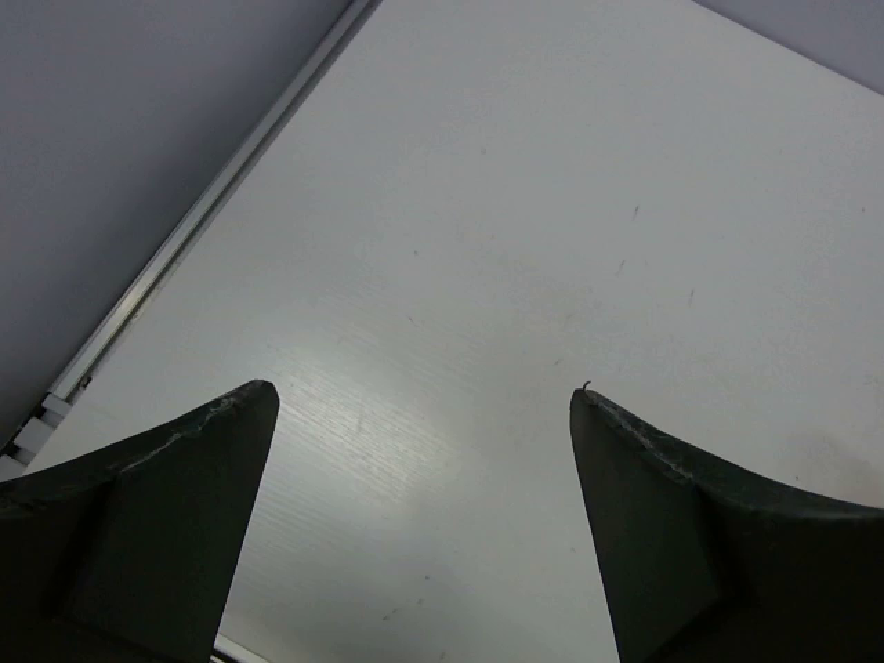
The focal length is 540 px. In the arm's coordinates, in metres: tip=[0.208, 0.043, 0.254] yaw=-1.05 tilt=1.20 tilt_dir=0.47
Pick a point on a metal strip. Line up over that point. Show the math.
Metal strip: at (75, 376)
Spot straight below the gripper: (388, 468)
Gap right in the picture ≈ -0.227 m
Gap up in the picture ≈ 0.062 m
Picture right, in the arm's axes = (cos(yaw), sin(yaw)) = (cos(-1.05), sin(-1.05)) = (0.498, -0.867)
Picture up, in the arm's axes = (-sin(yaw), cos(yaw)) = (0.867, 0.498)
Move = gap right × picture right + gap up × picture up = -0.227 × (0.498, -0.867) + 0.062 × (0.867, 0.498) = (-0.059, 0.228) m
Target = tip + move = (0.208, 0.043) + (-0.059, 0.228) = (0.149, 0.271) m
Length of the move = √((-0.059)² + 0.228²) = 0.236 m
Already lined up (within 0.02 m)? 0.236 ≥ 0.02, so no
